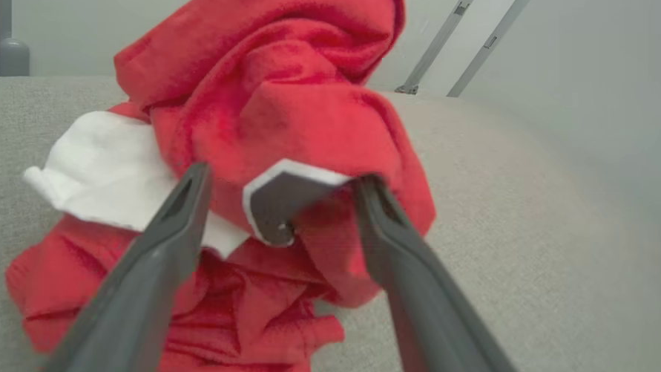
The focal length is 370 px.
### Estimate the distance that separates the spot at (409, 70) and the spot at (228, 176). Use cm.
114.8cm

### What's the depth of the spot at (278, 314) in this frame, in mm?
143mm

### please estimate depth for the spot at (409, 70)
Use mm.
1163mm

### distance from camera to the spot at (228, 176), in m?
0.111m

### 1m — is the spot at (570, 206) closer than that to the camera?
yes

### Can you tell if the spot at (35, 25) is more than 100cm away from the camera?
no

